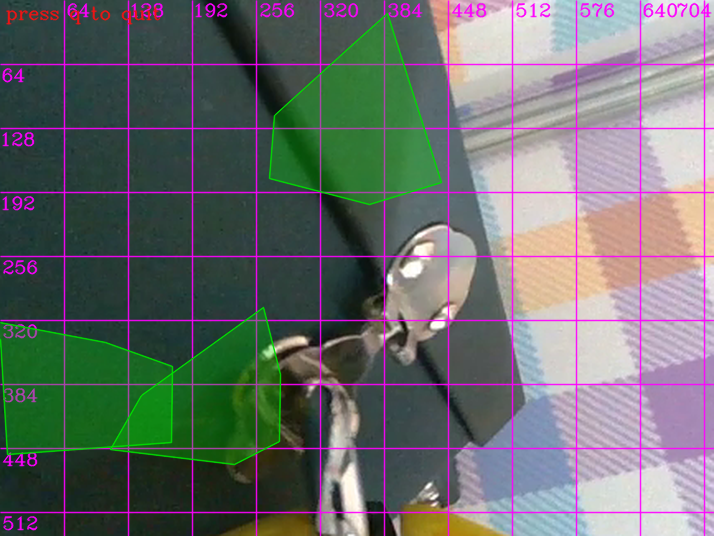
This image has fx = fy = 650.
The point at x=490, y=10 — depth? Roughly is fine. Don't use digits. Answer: Fifty-eight centimetres
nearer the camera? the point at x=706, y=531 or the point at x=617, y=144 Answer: The point at x=706, y=531
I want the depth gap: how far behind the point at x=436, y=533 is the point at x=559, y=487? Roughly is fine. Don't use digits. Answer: Fifty-four centimetres
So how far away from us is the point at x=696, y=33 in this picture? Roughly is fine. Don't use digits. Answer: Sixty-seven centimetres
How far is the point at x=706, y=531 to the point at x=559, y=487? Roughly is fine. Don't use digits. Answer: Thirteen centimetres
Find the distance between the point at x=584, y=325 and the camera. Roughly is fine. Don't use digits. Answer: Sixty-six centimetres
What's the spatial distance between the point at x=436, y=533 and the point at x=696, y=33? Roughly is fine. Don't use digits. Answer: Seventy-three centimetres
